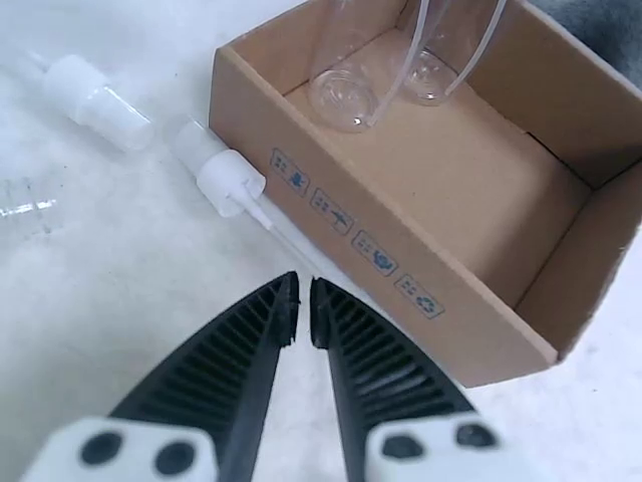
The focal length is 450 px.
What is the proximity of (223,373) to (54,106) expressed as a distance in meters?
0.162

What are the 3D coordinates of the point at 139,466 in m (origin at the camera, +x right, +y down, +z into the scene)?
(-0.028, 0.033, 0.067)

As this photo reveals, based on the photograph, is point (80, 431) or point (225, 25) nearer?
point (80, 431)

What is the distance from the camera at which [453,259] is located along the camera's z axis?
0.145 m

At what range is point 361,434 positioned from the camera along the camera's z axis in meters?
0.084

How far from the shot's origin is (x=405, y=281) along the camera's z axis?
166 mm

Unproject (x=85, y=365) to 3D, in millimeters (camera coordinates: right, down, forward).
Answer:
(-83, 42, 155)

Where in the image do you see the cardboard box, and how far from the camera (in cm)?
(401, 282), 16.8 cm

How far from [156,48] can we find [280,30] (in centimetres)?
7.9

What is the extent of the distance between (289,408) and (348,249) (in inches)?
2.51

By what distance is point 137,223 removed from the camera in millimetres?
183

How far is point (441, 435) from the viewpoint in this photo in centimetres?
7.7

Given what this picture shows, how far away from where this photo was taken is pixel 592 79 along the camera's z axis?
0.223 meters

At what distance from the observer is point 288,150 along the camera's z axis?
0.553ft

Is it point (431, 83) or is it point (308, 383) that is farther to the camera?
point (431, 83)

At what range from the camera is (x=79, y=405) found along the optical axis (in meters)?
0.149

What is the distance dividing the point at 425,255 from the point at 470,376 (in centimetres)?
5.9
